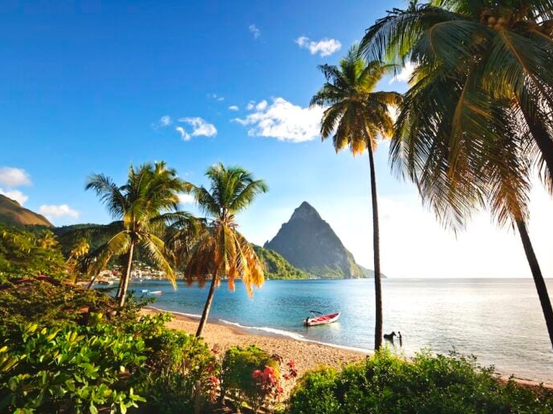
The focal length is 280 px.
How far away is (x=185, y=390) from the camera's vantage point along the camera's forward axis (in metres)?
5.40

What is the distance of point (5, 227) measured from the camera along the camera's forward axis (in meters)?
13.0

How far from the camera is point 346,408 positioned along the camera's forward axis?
13.6 feet

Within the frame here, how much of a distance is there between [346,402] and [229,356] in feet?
9.90

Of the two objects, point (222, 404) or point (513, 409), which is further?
point (222, 404)

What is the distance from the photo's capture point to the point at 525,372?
56.6 feet

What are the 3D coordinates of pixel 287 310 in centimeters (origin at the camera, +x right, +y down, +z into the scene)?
(157, 1656, 4521)

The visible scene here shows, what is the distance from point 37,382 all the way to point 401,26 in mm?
9252

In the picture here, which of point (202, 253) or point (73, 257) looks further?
point (73, 257)

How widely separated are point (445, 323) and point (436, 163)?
3482 cm

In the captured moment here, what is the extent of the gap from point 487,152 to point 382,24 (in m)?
4.26

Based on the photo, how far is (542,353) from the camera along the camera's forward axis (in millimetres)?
20960

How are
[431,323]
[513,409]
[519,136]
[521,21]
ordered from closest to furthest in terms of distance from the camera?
[513,409] < [521,21] < [519,136] < [431,323]

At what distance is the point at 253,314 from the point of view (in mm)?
41043

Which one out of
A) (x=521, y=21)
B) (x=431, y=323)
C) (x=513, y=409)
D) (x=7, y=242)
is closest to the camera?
(x=513, y=409)

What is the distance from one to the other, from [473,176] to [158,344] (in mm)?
7419

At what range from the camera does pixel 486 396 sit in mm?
3618

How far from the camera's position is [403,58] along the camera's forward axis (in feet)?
27.2

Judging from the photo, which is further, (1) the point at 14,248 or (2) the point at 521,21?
(1) the point at 14,248

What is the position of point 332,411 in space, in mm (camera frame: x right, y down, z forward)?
(797, 2963, 4119)

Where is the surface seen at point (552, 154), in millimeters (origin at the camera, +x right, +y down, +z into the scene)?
(5261, -1011, 5567)

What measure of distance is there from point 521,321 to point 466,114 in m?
42.6

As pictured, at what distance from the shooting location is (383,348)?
632 cm
